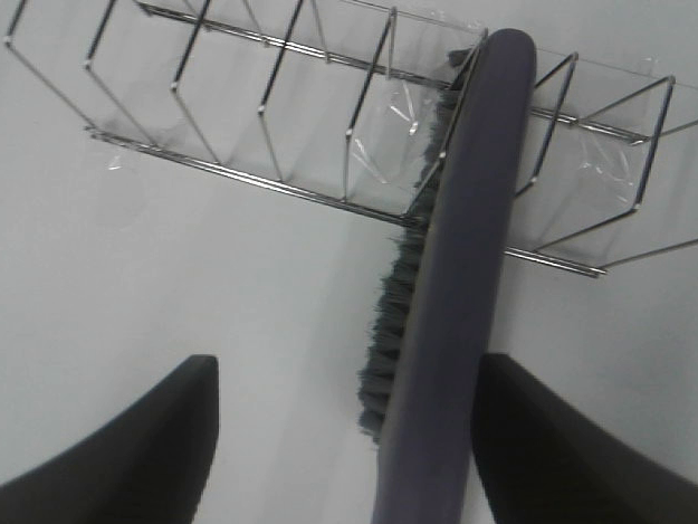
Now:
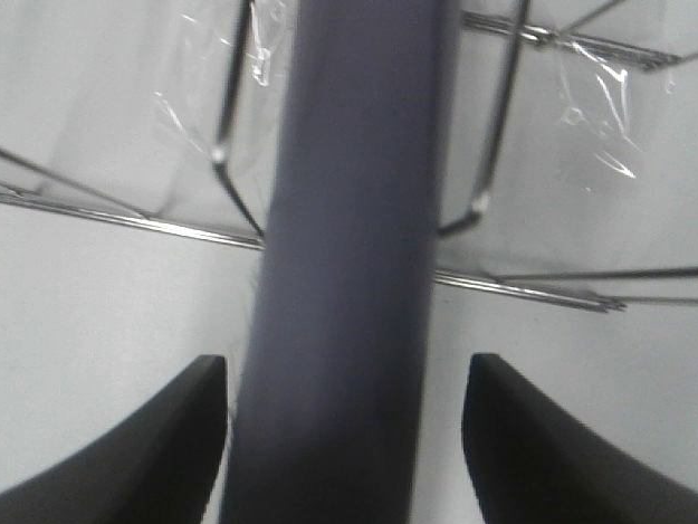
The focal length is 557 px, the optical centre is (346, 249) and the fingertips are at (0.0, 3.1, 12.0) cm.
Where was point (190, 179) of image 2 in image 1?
[366, 184]
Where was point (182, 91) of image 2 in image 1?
[369, 135]
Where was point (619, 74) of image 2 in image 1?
[615, 145]
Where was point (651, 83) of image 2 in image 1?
[633, 151]
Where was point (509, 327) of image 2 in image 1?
[540, 282]
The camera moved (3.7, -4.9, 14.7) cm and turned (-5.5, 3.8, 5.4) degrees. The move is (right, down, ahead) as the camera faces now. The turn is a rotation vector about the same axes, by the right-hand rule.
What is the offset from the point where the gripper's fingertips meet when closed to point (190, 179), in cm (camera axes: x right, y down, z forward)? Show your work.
Same point in image 1: (366, 184)
Lens distortion: small
Corrected for the turn = (366, 184) rotated by (5.5, -3.8, -5.4) degrees = (320, 129)
Disparity in x = 320 − 190 = 130 px
Pixels from centre = 320 − 346 = -26 px
Depth = (focal length × move right − pixels from centre × move ahead) ÷ disparity = (557 × 3.7 − (-26) × 14.7) ÷ 130 = (2060.9 − (-382.2)) ÷ 130 = 2443.1 ÷ 130 = 18.8 cm
Right of the camera = (x − centre x) × depth ÷ focal length = (190 − 346) × 18.8 ÷ 557 = -5.3 cm
Down from the camera = (y − centre y) × depth ÷ focal length = (179 − 249) × 18.8 ÷ 557 = -2.4 cm
From the fingertips = (right, down, depth) − fingertips = (-5.3, -2.4, 18.8) − (0.0, 3.1, 12.0) = (-5.3, -5.5, 6.8) cm
Between the fingers? no
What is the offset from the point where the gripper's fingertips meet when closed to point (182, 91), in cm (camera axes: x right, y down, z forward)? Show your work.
Same point in image 1: (369, 135)
Lens distortion: small
Corrected for the turn = (369, 135) rotated by (5.5, -3.8, -5.4) degrees = (319, 78)
Disparity in x = 319 − 182 = 137 px
Pixels from centre = 319 − 346 = -27 px
Depth = (focal length × move right − pixels from centre × move ahead) ÷ disparity = (557 × 3.7 − (-27) × 14.7) ÷ 137 = (2060.9 − (-396.9)) ÷ 137 = 2457.8 ÷ 137 = 17.9 cm
Right of the camera = (x − centre x) × depth ÷ focal length = (182 − 346) × 17.9 ÷ 557 = -5.3 cm
Down from the camera = (y − centre y) × depth ÷ focal length = (91 − 249) × 17.9 ÷ 557 = -5.1 cm
From the fingertips = (right, down, depth) − fingertips = (-5.3, -5.1, 17.9) − (0.0, 3.1, 12.0) = (-5.3, -8.2, 5.9) cm
Between the fingers? no
